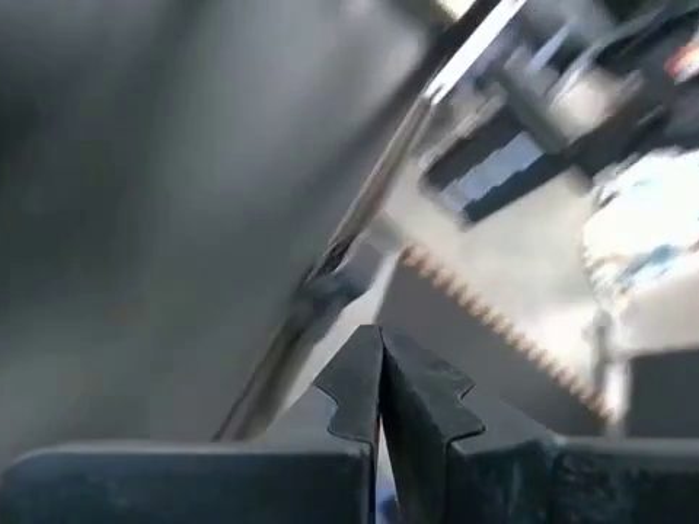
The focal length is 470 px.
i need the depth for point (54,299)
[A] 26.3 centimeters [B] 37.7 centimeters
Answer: [A]
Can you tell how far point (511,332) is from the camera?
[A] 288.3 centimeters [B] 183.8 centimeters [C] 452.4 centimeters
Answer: [B]
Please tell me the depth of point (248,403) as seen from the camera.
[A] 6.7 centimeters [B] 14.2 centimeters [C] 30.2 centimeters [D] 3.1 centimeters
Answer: [C]
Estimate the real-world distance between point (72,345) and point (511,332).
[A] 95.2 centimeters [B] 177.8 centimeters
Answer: [B]
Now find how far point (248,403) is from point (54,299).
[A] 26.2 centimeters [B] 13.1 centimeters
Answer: [B]
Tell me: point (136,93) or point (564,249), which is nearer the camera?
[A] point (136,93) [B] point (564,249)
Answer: [A]
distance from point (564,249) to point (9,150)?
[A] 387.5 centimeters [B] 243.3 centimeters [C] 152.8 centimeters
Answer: [B]
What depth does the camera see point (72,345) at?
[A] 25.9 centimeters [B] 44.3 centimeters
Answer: [A]
